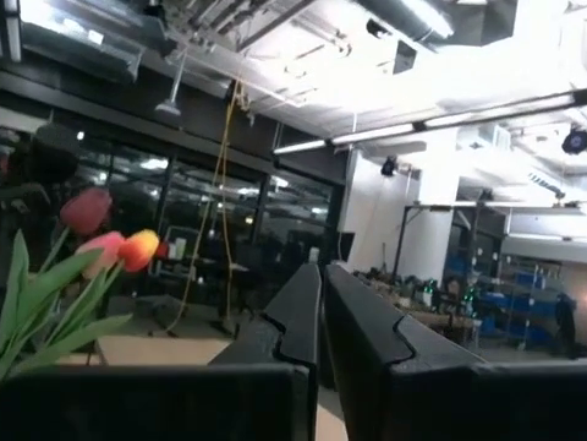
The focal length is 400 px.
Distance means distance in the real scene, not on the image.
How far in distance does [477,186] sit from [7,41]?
534.1cm

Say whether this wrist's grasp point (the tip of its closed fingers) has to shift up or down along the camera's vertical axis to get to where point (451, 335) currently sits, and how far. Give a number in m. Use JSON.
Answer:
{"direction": "down", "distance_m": 0.929}

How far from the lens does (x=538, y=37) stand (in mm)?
2541

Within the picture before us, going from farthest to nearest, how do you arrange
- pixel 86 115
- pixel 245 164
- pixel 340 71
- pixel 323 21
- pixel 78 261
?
pixel 245 164
pixel 86 115
pixel 340 71
pixel 323 21
pixel 78 261

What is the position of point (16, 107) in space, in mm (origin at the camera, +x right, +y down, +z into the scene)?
(-2870, -1172, 4053)

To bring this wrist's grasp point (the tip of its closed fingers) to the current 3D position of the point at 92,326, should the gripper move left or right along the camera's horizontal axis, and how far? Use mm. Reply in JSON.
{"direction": "left", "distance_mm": 182}

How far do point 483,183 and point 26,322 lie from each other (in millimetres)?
5503

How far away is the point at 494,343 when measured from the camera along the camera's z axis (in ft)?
15.90

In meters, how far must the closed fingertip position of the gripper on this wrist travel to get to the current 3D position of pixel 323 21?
3.44

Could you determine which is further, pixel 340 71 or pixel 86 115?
pixel 86 115

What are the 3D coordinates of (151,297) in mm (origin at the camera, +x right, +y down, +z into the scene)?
(-1585, 848, 4414)

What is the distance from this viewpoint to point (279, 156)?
511.2cm

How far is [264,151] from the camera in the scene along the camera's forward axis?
5.05 m

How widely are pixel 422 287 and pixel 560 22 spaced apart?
222.5 centimetres

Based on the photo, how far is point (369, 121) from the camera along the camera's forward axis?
4.41 metres

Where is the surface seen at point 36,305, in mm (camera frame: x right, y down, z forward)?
(-215, 71, 329)

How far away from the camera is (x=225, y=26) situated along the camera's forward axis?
3284 millimetres

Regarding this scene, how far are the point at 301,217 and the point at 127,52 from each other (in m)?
2.71

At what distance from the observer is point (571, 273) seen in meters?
4.73

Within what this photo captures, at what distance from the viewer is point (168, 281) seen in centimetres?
443.3

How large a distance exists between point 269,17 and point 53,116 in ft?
8.70

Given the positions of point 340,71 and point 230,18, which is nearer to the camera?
point 230,18

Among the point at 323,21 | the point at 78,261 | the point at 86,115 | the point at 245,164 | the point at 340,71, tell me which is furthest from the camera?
the point at 245,164

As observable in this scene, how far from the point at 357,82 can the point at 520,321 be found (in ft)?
11.34

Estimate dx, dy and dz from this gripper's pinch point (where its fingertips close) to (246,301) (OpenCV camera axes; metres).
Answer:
(-0.568, 0.941, 4.601)

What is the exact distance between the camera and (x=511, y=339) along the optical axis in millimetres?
4764
